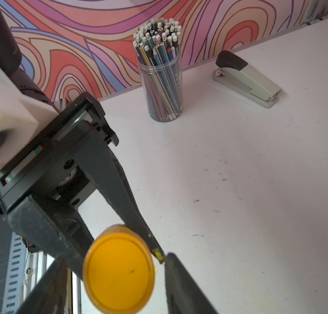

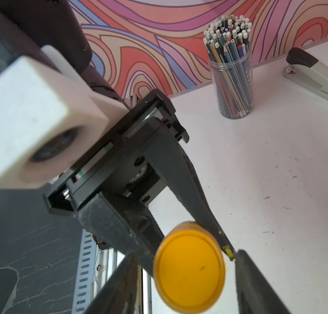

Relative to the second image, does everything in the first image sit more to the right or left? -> Left
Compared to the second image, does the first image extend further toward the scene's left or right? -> Right
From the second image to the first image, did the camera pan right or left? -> Right
